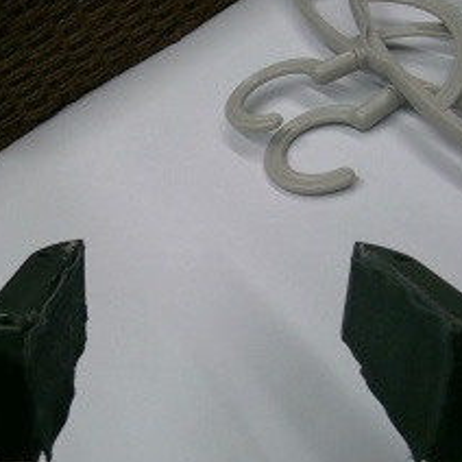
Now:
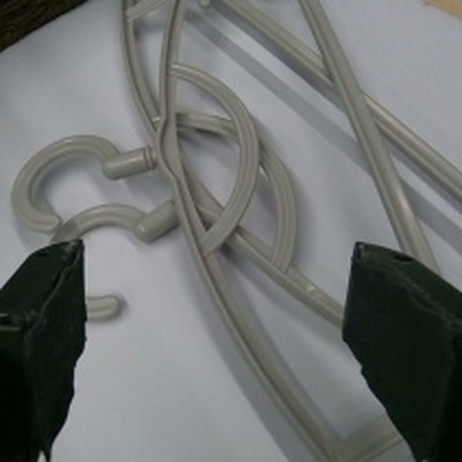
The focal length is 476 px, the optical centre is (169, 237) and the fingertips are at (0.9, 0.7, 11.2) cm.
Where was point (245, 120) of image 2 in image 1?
[456, 9]
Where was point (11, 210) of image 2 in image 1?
[226, 124]
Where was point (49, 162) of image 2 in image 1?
[257, 84]
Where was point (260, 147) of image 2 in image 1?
out of view
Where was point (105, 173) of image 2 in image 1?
[315, 80]
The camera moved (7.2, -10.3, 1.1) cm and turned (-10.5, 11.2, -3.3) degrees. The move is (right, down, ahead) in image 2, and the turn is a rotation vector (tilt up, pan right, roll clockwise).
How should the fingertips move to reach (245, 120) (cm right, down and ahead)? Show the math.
Match in image 1: (456, 9)
Lens distortion: small
With the camera's turn undone = (456, 9) rotated by (10.5, -11.2, 3.3) degrees = (378, -64)
Parallax in y = -64 − 120 = -184 px
Pixels from centre = -64 − 237 = -301 px
Depth = (focal length × move down − pixels from centre × move ahead) ÷ parallax = (476 × (-10.3) − (-301) × 1.1) ÷ (-184) = (-4902.8 − (-331.1)) ÷ (-184) = -4571.7 ÷ (-184) = 24.8 cm
Right of the camera = (x − centre x) × depth ÷ focal length = (245 − 169) × 24.8 ÷ 476 = 4.0 cm
Down from the camera = (y − centre y) × depth ÷ focal length = (120 − 237) × 24.8 ÷ 476 = -6.1 cm
Offset = (right, down, depth) − fingertips = (4.0, -6.1, 24.8) − (0.9, 0.7, 11.2) = (3.1, -6.8, 13.6) cm
Between the fingers? no
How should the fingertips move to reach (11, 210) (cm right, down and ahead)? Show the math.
Match in image 1: (226, 124)
Lens distortion: small
With the camera's turn undone = (226, 124) rotated by (10.5, -11.2, 3.3) degrees = (142, 28)
Parallax in y = 28 − 210 = -182 px
Pixels from centre = 28 − 237 = -209 px
Depth = (focal length × move down − pixels from centre × move ahead) ÷ parallax = (476 × (-10.3) − (-209) × 1.1) ÷ (-182) = (-4902.8 − (-229.9)) ÷ (-182) = -4672.9 ÷ (-182) = 25.7 cm
Right of the camera = (x − centre x) × depth ÷ focal length = (11 − 169) × 25.7 ÷ 476 = -8.5 cm
Down from the camera = (y − centre y) × depth ÷ focal length = (210 − 237) × 25.7 ÷ 476 = -1.5 cm
Offset = (right, down, depth) − fingertips = (-8.5, -1.5, 25.7) − (0.9, 0.7, 11.2) = (-9.4, -2.2, 14.5) cm
Between the fingers? no
